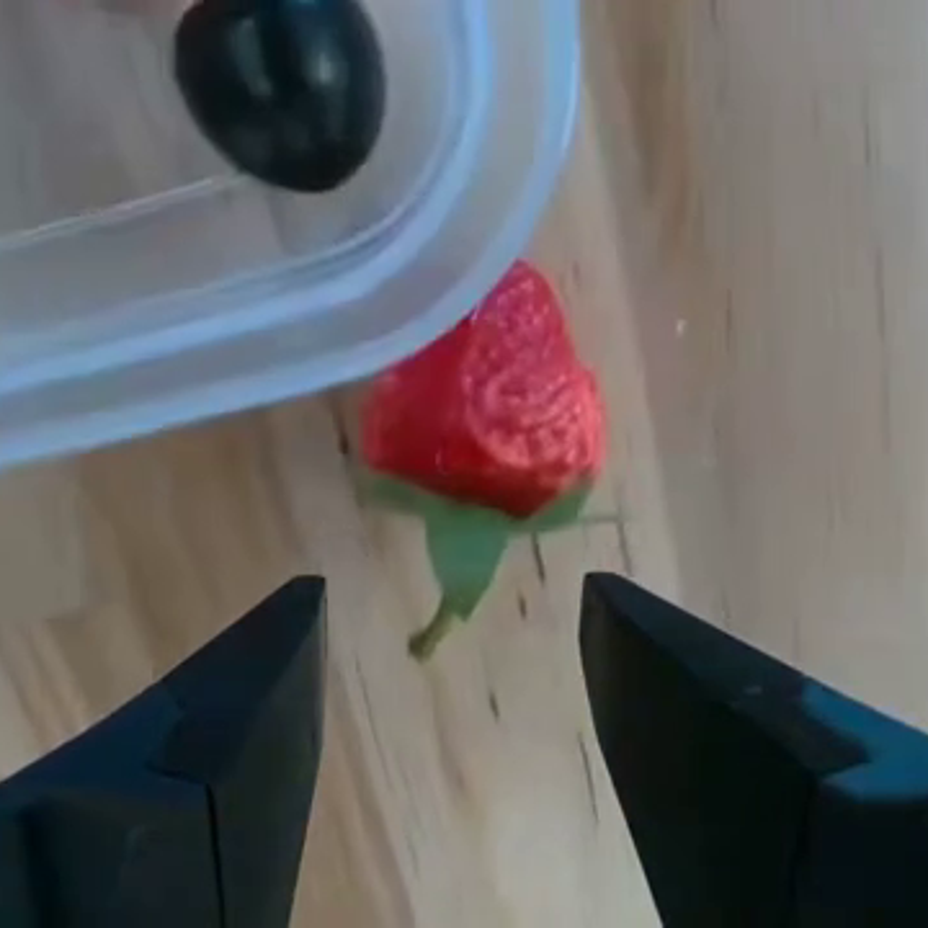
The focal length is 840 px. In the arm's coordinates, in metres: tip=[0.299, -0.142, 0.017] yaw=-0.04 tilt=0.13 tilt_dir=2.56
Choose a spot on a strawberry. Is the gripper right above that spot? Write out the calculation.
Strawberry: at (491, 411)
Where the gripper would land: (470, 536)
Offset right in the picture ≈ 0.002 m
Offset up in the picture ≈ 0.027 m
Picture right, in the arm's axes = (cos(yaw), sin(yaw)) = (cos(-0.04), sin(-0.04)) = (0.999, -0.040)
Picture up, in the arm's axes = (-sin(yaw), cos(yaw)) = (0.040, 0.999)
Move = offset right × picture right + offset up × picture up = 0.002 × (0.999, -0.040) + 0.027 × (0.040, 0.999) = (0.003, 0.027) m
Goal = tip + move = (0.299, -0.142) + (0.003, 0.027) = (0.302, -0.115) m
Length of the move = √(0.003² + 0.027²) = 0.027 m
Lined up (within 0.02 m)? 0.027 ≥ 0.02, so no
